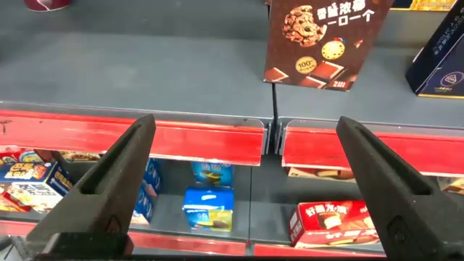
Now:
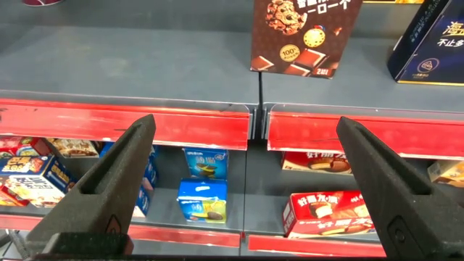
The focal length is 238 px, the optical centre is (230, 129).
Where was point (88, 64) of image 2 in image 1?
[95, 73]
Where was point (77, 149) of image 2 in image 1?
[81, 154]
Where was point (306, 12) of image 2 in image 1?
[326, 24]
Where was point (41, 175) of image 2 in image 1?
[44, 181]
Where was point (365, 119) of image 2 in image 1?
[385, 135]
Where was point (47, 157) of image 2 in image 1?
[50, 164]
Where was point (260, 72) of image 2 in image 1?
[274, 83]
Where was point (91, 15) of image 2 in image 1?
[97, 21]
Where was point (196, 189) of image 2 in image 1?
[202, 198]
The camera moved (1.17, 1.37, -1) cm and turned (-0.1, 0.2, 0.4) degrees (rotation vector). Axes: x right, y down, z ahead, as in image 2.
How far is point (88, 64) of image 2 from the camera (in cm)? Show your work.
Match in image 1: (95, 73)
Lens distortion: small
With the camera's turn undone = (95, 73) rotated by (0.1, -0.2, -0.4) degrees = (93, 73)
Shift in y = 73 − 64 = 9 px, too small to triangulate
Depth by eye ≈ 27.9 cm
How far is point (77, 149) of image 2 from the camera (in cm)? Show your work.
Match in image 1: (81, 154)
Lens distortion: small
With the camera's turn undone = (81, 154) rotated by (0.1, -0.2, -0.4) degrees = (80, 155)
Shift in y = 155 − 149 = 6 px, too small to triangulate
Depth by eye ≈ 64.0 cm
